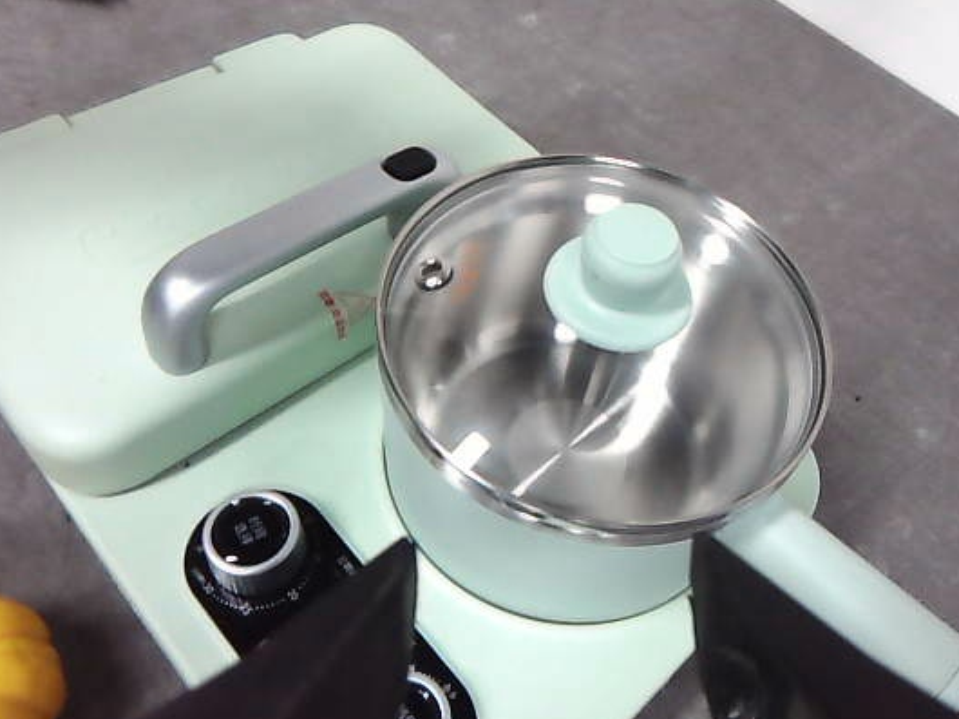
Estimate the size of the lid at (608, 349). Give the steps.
Real size ≈ 15.2 cm
Edge pixels: (380, 292), (825, 403)
Apparent size = √((825 − 380)² + (403 − 292)²) = 459 px
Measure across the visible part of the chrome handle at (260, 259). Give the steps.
Real size ≈ 13.0 cm
Edge pixels: (145, 342), (418, 147)
Apparent size = √((418 − 145)² + (342 − 147)²) = 335 px
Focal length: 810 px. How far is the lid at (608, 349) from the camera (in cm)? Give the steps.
Distance from the camera = focal length × real size ÷ apparent size = 810 × 15.2 ÷ 459 = 26.8 cm
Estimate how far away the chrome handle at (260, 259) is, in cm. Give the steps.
Distance from the camera = focal length × real size ÷ apparent size = 810 × 13.0 ÷ 335 = 31.4 cm
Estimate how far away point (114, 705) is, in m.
0.321
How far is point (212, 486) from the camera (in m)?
0.318
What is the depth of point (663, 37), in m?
0.635
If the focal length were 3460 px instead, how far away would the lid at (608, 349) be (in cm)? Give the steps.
Distance from the camera = focal length × real size ÷ apparent size = 3460 × 15.2 ÷ 459 = 114.6 cm
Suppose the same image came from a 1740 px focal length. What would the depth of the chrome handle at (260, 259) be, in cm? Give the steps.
Distance from the camera = focal length × real size ÷ apparent size = 1740 × 13.0 ÷ 335 = 67.5 cm
